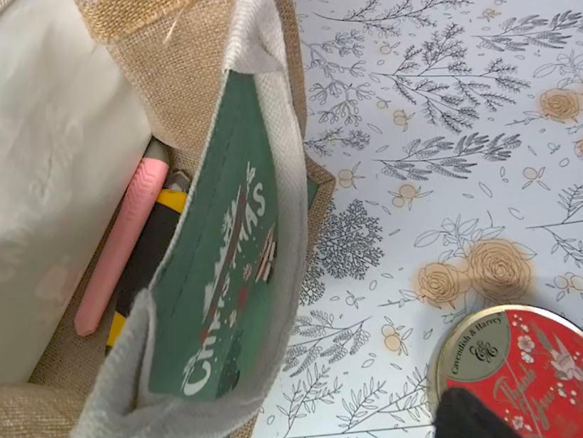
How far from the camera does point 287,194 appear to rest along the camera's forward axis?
0.254 metres

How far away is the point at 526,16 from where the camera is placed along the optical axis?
466mm

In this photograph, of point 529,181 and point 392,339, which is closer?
point 392,339

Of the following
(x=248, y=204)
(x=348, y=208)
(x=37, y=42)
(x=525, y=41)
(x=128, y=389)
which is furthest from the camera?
(x=525, y=41)

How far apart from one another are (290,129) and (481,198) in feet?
0.758

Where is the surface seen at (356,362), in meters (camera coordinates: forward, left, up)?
(0.367, -0.040, -0.090)

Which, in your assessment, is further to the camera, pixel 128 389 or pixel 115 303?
pixel 115 303

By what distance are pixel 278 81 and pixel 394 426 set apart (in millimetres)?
245

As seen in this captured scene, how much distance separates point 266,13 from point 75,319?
288 millimetres

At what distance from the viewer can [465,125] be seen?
0.429 metres

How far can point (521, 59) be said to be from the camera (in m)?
0.451

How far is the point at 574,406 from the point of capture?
0.326 metres

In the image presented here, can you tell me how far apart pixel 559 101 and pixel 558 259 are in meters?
0.126

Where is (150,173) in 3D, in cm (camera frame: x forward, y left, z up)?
(39.4, 12.1, 3.5)

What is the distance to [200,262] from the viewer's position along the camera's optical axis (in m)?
0.178

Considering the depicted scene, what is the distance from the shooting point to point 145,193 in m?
0.389

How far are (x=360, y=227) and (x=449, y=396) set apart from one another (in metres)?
0.293

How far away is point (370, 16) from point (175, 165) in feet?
0.764

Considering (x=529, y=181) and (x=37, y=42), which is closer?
(x=37, y=42)

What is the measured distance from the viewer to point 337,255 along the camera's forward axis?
391mm

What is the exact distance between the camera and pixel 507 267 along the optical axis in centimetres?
39.2

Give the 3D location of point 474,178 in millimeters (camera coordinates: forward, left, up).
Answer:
(414, -138, 33)

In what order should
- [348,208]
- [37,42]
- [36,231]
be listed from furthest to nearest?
[348,208] > [36,231] > [37,42]
